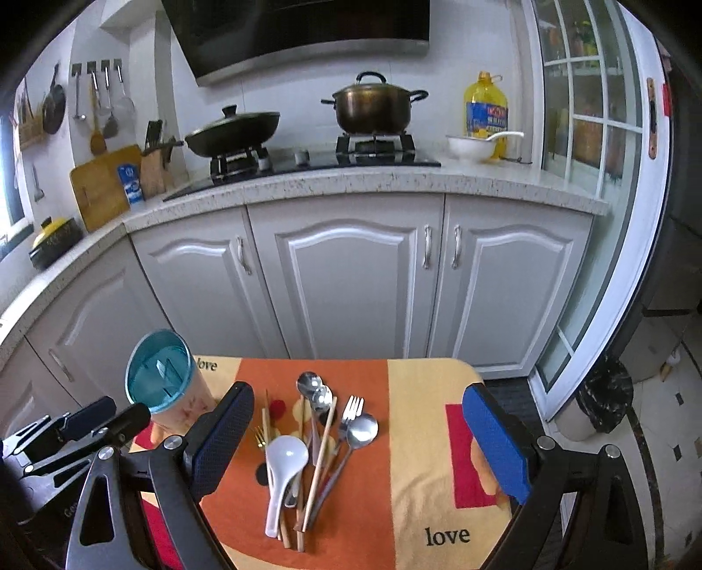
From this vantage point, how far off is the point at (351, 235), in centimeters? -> 59.4
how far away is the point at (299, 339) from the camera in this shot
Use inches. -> 32.4
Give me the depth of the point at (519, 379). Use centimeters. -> 95.5
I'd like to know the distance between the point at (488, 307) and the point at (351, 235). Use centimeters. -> 42.5
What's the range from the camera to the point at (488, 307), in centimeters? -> 69.3
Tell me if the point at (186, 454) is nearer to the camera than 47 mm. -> No.
